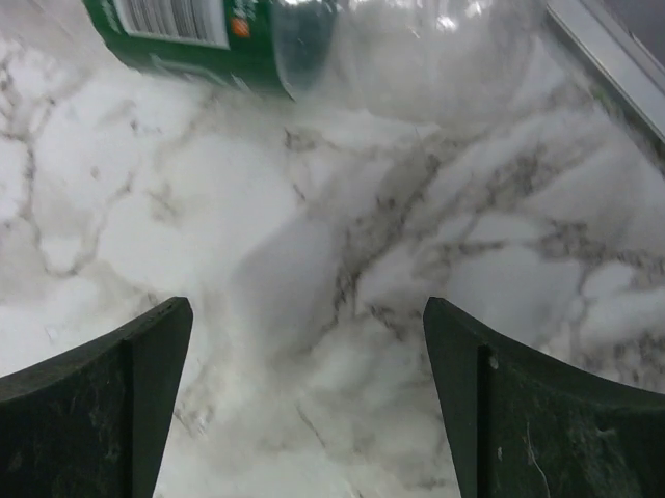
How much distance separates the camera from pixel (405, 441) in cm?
16.9 centimeters.

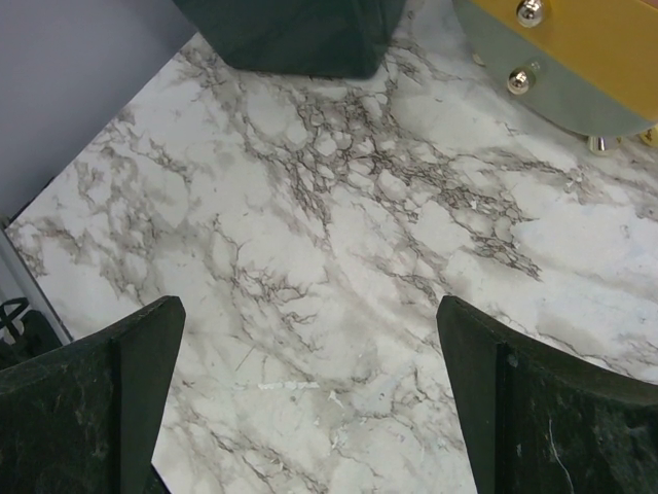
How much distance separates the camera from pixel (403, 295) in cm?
41.8 centimeters.

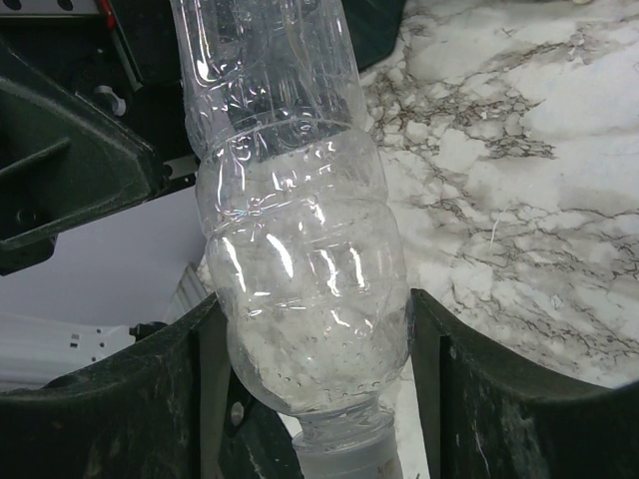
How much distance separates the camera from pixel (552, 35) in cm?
37.0 centimeters.

